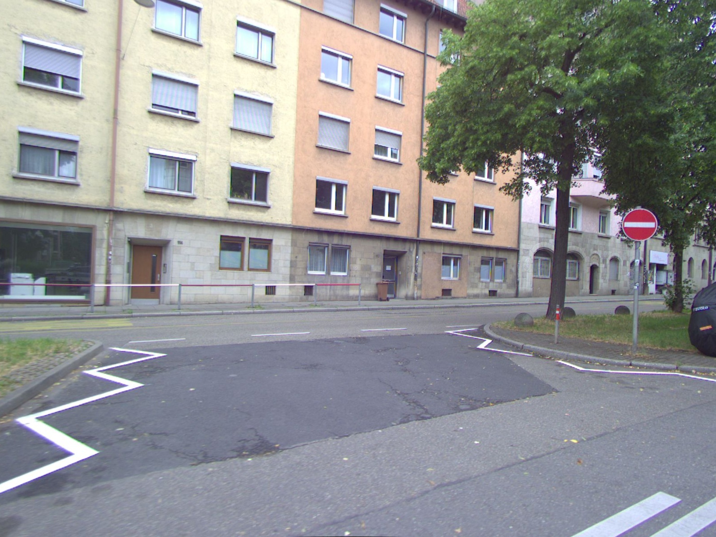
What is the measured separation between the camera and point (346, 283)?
68.9ft

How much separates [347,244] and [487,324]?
10002 millimetres

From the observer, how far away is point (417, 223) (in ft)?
76.8

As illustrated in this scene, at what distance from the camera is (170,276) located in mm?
16852

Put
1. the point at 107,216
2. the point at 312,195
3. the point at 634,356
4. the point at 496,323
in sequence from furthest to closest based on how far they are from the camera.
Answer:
the point at 312,195, the point at 107,216, the point at 496,323, the point at 634,356

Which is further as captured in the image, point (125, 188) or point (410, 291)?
point (410, 291)

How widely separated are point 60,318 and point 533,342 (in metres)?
12.6

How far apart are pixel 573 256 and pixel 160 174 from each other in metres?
27.4

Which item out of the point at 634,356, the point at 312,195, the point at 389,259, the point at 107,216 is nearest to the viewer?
the point at 634,356

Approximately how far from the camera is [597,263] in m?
32.8

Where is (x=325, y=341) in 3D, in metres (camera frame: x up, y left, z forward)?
(-1.43, 0.67, 8.90)

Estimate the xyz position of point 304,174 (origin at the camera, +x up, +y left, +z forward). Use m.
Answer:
(4.07, 2.40, 19.77)

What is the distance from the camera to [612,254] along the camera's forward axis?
3417 cm

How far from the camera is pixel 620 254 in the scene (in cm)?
3455

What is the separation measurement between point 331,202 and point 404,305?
19.1 ft

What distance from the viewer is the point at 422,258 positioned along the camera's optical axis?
930 inches

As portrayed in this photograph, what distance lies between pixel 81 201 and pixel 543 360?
15.4m

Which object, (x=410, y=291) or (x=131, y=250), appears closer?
(x=131, y=250)

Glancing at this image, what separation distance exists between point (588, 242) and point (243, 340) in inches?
1187

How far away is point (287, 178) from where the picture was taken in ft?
63.7

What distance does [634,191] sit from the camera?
36.7 ft

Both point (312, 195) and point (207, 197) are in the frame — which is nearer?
point (207, 197)

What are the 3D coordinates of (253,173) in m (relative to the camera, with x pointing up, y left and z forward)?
(3.89, 4.45, 18.72)
